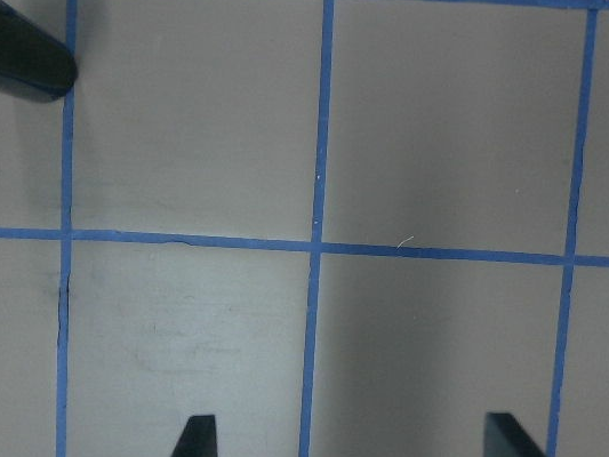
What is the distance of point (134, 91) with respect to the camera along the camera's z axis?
0.504m

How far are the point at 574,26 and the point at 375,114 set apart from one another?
7.88 inches

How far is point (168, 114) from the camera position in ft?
1.653

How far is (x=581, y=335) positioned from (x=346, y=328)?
225 millimetres

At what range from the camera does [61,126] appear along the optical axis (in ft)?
1.665

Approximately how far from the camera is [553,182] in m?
0.497

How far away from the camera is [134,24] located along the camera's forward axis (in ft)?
1.645

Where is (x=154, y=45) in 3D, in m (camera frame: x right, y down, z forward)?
(-0.141, -0.172, 0.502)

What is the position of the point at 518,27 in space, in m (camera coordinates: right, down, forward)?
(0.198, -0.186, 0.492)

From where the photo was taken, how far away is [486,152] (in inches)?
19.59

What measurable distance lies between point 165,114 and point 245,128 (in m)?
0.077

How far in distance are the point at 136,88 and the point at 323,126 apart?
0.181 m

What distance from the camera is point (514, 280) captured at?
50.2 cm

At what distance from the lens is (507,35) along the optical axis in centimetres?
49.3

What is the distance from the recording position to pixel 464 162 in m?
0.498

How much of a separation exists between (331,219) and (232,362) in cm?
16.9

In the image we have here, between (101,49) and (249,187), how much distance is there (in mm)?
191

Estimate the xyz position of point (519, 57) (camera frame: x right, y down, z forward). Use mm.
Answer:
(200, -159, 493)
